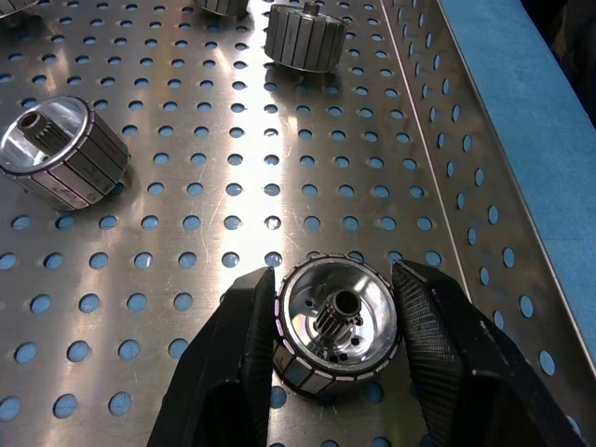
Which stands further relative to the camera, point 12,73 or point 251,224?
point 12,73

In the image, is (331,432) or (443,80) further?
(443,80)

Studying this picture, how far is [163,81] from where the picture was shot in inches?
6.75

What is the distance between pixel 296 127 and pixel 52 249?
0.11 m

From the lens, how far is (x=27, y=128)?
0.395ft

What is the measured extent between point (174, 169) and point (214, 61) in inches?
2.69

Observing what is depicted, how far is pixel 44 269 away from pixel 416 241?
0.13 m

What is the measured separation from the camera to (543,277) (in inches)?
3.90

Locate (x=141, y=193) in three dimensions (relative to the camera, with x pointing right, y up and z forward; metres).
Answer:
(-0.061, 0.013, 0.141)

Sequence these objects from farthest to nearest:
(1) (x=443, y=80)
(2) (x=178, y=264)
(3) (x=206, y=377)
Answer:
(1) (x=443, y=80) → (2) (x=178, y=264) → (3) (x=206, y=377)

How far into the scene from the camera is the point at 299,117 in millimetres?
166

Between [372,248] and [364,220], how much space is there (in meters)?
0.01

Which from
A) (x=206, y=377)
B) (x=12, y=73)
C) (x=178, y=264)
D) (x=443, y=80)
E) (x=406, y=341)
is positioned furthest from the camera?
(x=12, y=73)

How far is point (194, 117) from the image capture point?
0.16m

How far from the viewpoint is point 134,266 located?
0.13 metres

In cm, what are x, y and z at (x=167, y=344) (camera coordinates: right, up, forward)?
(-4.1, -3.7, 11.5)

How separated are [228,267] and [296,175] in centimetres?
4.7

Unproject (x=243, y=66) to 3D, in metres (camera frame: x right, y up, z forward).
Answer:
(-0.027, 0.080, 0.182)

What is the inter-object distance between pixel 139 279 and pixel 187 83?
0.322 feet

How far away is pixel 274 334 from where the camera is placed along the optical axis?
0.09 metres

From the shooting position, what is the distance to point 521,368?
0.207ft

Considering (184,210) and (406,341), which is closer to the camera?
(406,341)

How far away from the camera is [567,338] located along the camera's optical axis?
92mm
